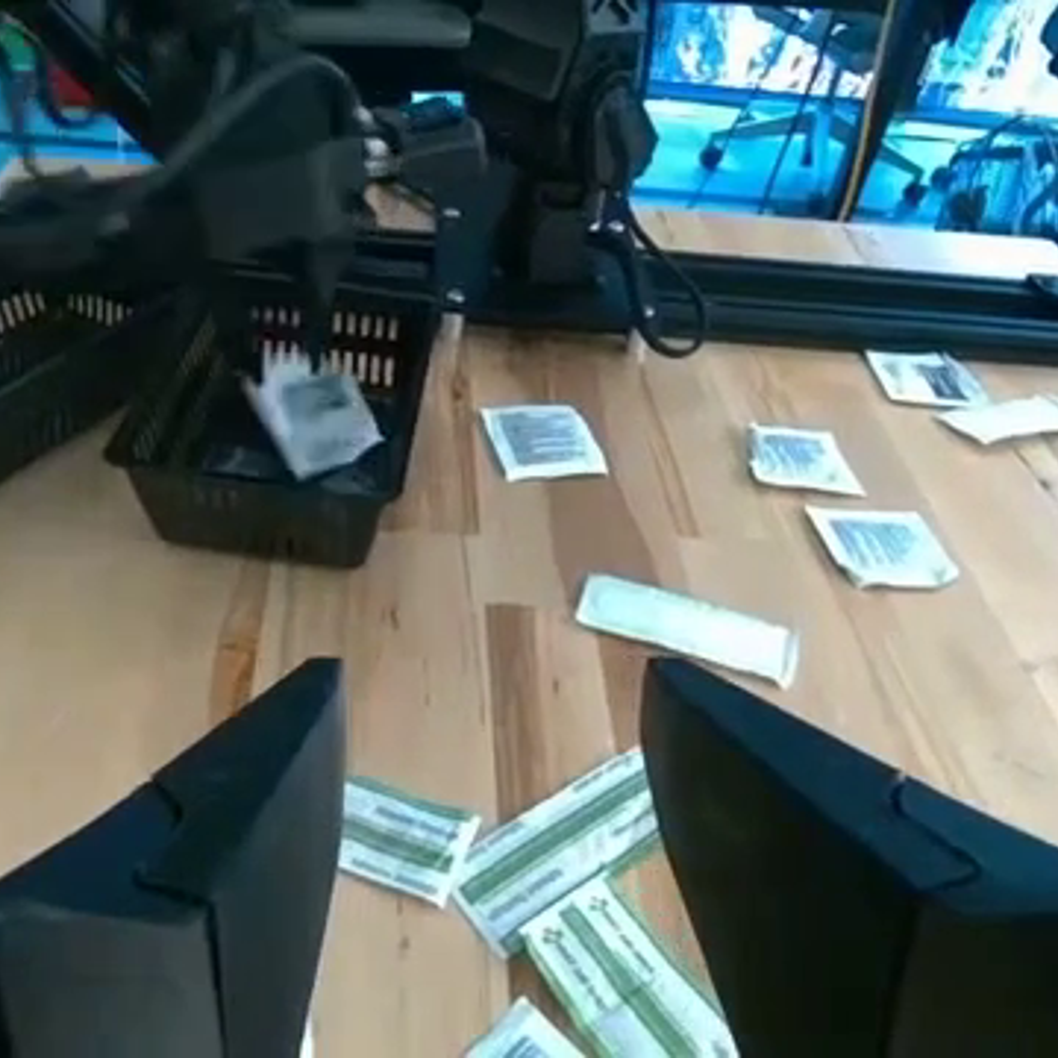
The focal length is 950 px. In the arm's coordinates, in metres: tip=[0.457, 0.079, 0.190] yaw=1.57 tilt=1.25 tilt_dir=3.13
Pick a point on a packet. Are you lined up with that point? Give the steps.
Packet: at (310, 412)
Where the gripper would land if lowered vertically: below the picture
Gap right in the picture ≈ -0.056 m
Gap up in the picture ≈ 0.301 m
Picture right, in the arm's axes = (cos(yaw), sin(yaw)) = (cos(1.57), sin(1.57)) = (0.001, 1.000)
Picture up, in the arm's axes = (-sin(yaw), cos(yaw)) = (-1.000, 0.001)
Move = gap right × picture right + gap up × picture up = -0.056 × (0.001, 1.000) + 0.301 × (-1.000, 0.001) = (-0.301, -0.056) m
Target = tip + move = (0.457, 0.079) + (-0.301, -0.056) = (0.156, 0.023) m
Distance to move = √((-0.301)² + (-0.056)²) = 0.306 m
Lined up (within 0.02 m)? 0.306 ≥ 0.02, so no
